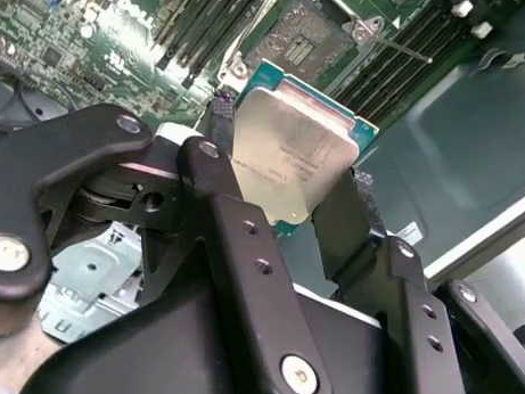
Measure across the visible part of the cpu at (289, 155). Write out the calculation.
Real span ≈ 4.0 cm
Edge pixels: (233, 118), (333, 184)
Apparent span = √((333 - 233)² + (184 - 118)²) = 120 px
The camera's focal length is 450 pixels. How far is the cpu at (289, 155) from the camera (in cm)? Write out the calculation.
Distance from the camera = focal length · real span / apparent span = 450 · 4.0 / 120 = 15.0 cm
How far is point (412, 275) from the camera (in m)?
0.11
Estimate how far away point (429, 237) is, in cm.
24.3
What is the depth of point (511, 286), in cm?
36.7
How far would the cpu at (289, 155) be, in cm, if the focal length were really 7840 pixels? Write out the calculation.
Distance from the camera = focal length · real span / apparent span = 7840 · 4.0 / 120 = 261.3 cm
